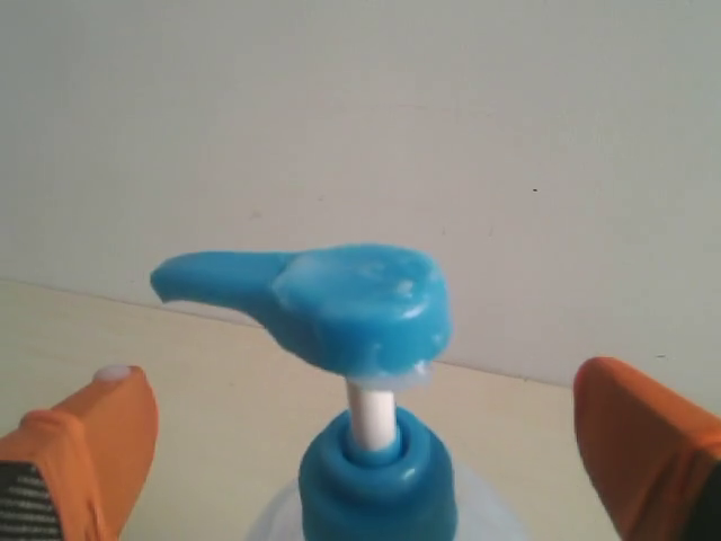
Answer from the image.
Which of the spot at pixel (207, 234) and the spot at pixel (97, 296) is at the greater distance from the camera?
The more distant is the spot at pixel (97, 296).

Which would the camera see as farther away: the spot at pixel (225, 139) or the spot at pixel (503, 23)?
The spot at pixel (225, 139) is more distant.

What's nearer the camera in this picture, the spot at pixel (327, 212) or the spot at pixel (220, 293)?
The spot at pixel (220, 293), by the look of it.

